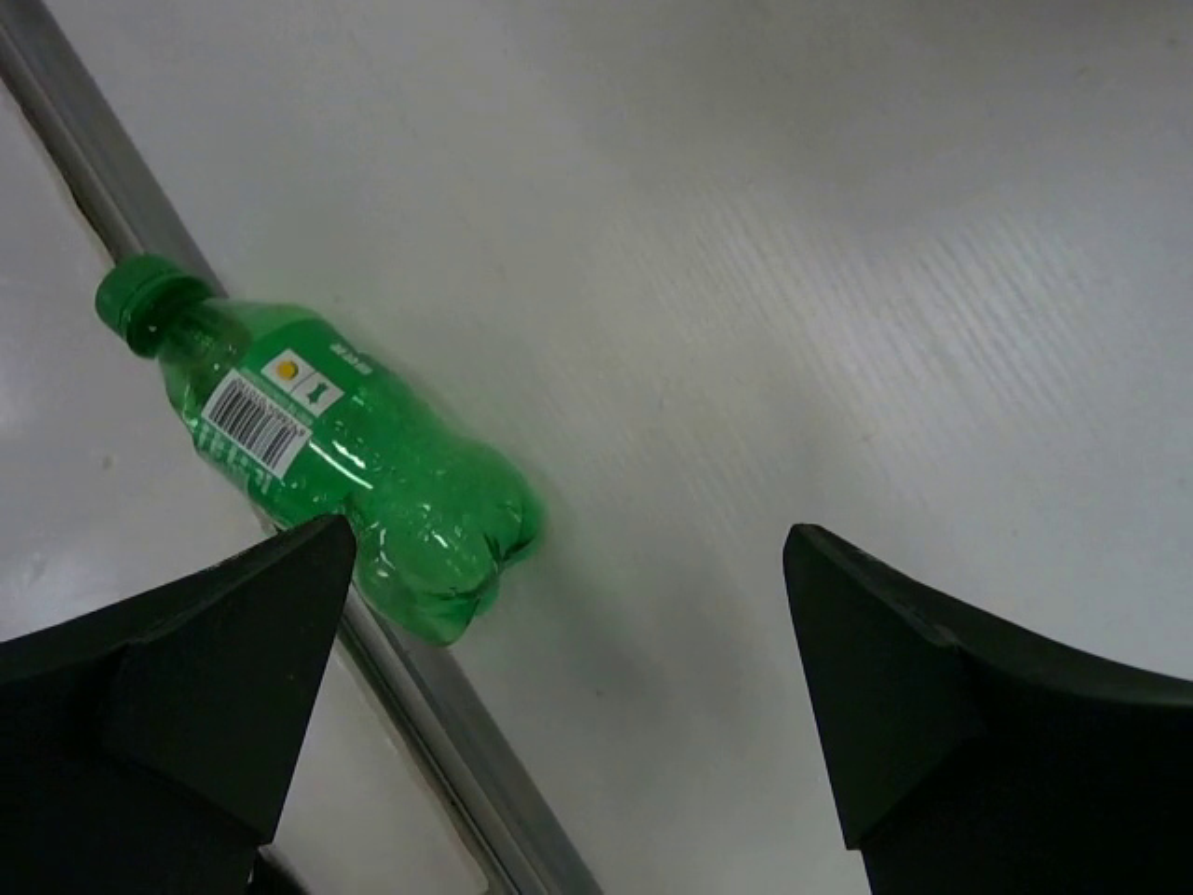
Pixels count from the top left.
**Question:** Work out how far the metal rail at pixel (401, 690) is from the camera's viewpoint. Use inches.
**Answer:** Around 10.8 in.

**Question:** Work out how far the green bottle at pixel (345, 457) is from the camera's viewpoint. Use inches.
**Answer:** Around 8.2 in.

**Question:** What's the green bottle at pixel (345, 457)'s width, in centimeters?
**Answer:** Around 5.6 cm.

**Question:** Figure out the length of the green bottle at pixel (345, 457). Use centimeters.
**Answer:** Around 15.9 cm.

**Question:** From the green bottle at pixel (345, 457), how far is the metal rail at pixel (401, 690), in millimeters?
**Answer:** Around 111 mm.

